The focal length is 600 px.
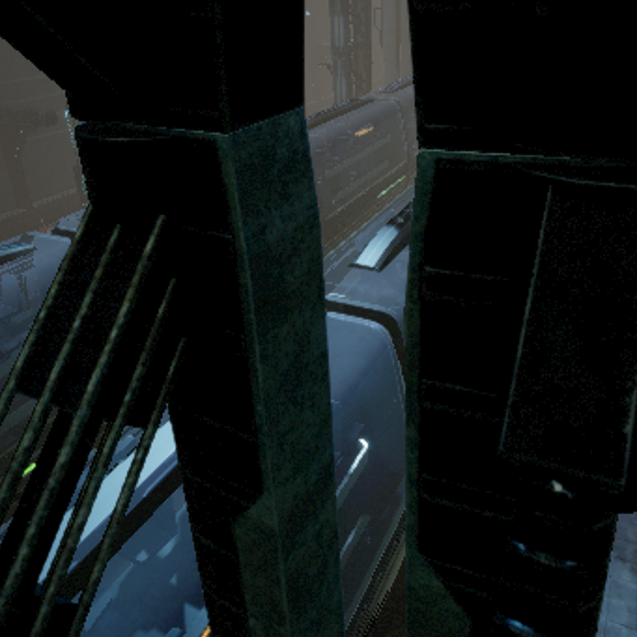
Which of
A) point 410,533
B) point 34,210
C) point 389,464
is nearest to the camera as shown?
point 410,533

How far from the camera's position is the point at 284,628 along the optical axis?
75.7 inches

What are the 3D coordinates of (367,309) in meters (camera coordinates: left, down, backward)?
(-0.76, -0.21, -9.15)

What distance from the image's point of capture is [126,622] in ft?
22.7

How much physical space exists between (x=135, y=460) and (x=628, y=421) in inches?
42.9

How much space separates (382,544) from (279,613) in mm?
7279

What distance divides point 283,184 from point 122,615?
267 inches

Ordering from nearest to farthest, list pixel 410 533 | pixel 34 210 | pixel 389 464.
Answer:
1. pixel 410 533
2. pixel 389 464
3. pixel 34 210

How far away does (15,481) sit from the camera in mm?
1304

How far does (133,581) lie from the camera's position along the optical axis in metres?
7.21

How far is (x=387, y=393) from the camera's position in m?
9.15

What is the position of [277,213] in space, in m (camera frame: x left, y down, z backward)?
(0.09, -0.25, -1.38)

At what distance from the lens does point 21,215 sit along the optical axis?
28526 millimetres

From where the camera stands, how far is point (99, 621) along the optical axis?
6843 mm

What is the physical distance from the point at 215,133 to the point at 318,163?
65.2ft

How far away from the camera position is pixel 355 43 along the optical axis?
30.7 meters

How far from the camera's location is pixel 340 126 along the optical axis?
2366cm

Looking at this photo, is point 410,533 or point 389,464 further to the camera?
point 389,464

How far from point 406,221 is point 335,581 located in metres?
9.34

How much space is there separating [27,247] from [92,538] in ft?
26.4

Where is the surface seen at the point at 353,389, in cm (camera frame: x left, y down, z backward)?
(-57, 101, -944)

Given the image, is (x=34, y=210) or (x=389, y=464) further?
(x=34, y=210)
